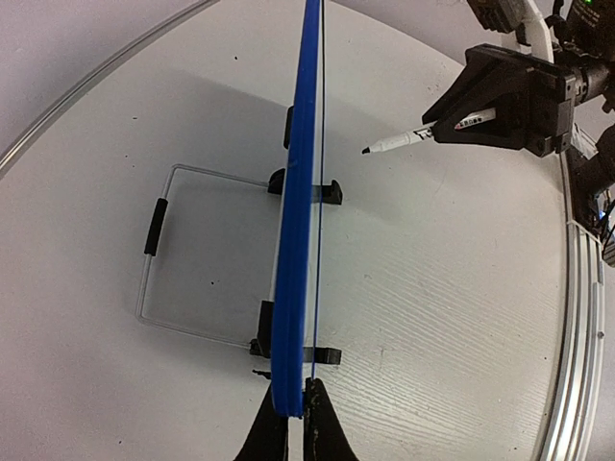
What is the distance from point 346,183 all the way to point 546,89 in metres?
0.224

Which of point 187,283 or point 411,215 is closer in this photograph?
point 187,283

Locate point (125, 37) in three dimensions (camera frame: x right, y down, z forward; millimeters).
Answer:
(-278, -298, 413)

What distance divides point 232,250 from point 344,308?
11.7 cm

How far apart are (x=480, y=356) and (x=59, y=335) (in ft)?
1.356

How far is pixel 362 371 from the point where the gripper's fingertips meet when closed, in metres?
0.195

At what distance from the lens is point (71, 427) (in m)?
0.197

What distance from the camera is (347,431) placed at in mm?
238

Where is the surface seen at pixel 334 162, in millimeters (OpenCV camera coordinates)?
(40, -70, 362)

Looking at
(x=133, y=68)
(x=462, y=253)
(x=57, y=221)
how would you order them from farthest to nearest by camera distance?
(x=133, y=68) > (x=462, y=253) > (x=57, y=221)

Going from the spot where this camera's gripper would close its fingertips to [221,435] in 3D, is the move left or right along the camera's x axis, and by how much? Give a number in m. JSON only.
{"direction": "left", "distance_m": 0.064}

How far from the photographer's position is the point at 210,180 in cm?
33.1

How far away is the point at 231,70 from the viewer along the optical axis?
413 millimetres

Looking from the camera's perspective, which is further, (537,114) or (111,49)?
(111,49)

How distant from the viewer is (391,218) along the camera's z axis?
34.1 centimetres

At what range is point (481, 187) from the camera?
39.0cm

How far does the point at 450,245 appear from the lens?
339 mm

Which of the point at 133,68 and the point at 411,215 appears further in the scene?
the point at 133,68

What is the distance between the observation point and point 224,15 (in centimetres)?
48.3

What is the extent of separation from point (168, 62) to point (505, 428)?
62.5cm

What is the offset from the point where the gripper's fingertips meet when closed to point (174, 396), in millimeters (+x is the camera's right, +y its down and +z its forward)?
(-104, 90, 138)

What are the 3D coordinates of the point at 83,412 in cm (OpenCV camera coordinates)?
(-18.7, 16.2, 20.7)

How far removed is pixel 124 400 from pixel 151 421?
29mm

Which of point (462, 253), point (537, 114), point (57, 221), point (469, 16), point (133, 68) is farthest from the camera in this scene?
point (469, 16)

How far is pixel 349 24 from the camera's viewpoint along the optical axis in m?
0.524

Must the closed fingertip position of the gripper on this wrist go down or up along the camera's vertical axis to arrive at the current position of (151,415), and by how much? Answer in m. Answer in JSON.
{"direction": "down", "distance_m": 0.106}

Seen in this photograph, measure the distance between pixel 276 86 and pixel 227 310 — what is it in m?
0.294
